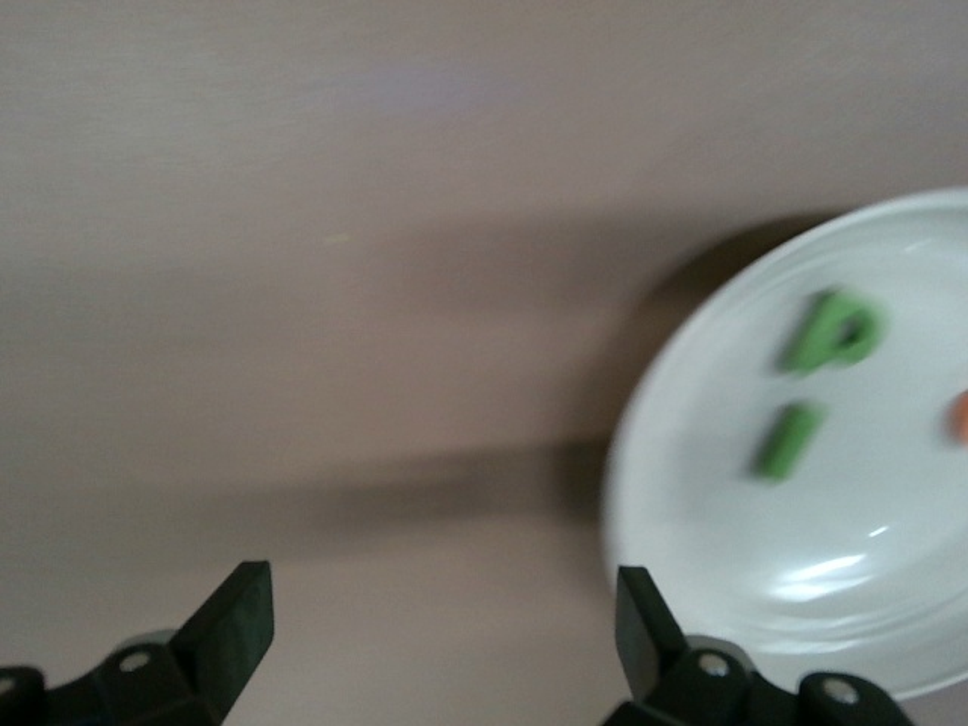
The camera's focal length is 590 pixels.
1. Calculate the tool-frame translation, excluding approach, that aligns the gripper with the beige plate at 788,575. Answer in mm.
Move the gripper 135mm right and 35mm down.
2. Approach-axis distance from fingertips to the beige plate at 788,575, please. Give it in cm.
Roughly 7.0cm ahead of the tips.
